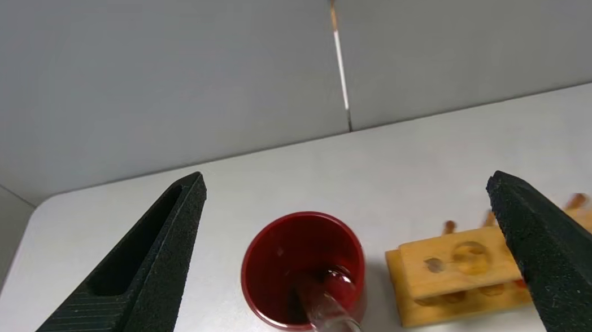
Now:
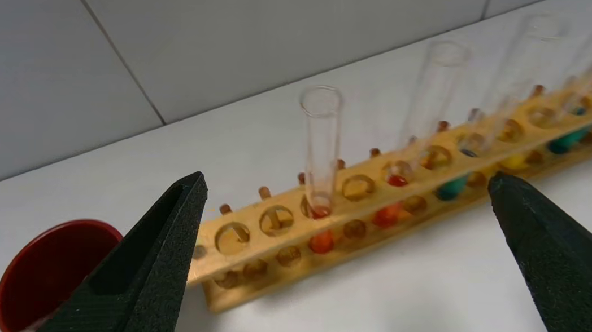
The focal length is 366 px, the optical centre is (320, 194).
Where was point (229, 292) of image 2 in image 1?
[423, 310]
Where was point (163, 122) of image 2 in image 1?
[350, 128]
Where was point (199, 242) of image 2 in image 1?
[435, 255]
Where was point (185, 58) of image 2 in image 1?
[395, 71]
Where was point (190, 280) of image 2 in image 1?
[427, 293]
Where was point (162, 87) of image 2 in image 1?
[364, 95]
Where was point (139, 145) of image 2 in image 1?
[326, 148]
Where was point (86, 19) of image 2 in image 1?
[329, 28]
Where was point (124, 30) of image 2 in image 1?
[355, 40]
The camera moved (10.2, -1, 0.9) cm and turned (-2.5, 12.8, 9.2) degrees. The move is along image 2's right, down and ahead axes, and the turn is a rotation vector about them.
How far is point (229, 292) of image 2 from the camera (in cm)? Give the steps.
Match in image 1: (423, 310)
Lens distortion: small
Corrected for the turn = (423, 310) rotated by (2.5, -12.8, -9.2) degrees = (353, 278)
Disparity in x = 353 − 229 = 124 px
Pixels from centre = 353 − 320 = 33 px
Depth = (focal length × move right − pixels from centre × move ahead) / disparity = (366 × 10.2 − 33 × 0.9) / 124 = (3733.2 − 29.7) / 124 = 3703.5 / 124 = 29.9 cm
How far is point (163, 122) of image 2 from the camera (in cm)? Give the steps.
Match in image 1: (350, 128)
Lens distortion: small
Corrected for the turn = (350, 128) rotated by (2.5, -12.8, -9.2) degrees = (256, 113)
Disparity in x = 256 − 163 = 93 px
Pixels from centre = 256 − 320 = -64 px
Depth = (focal length × move right − pixels from centre × move ahead) / disparity = (366 × 10.2 − (-64) × 0.9) / 93 = (3733.2 − (-57.6)) / 93 = 3790.8 / 93 = 40.8 cm
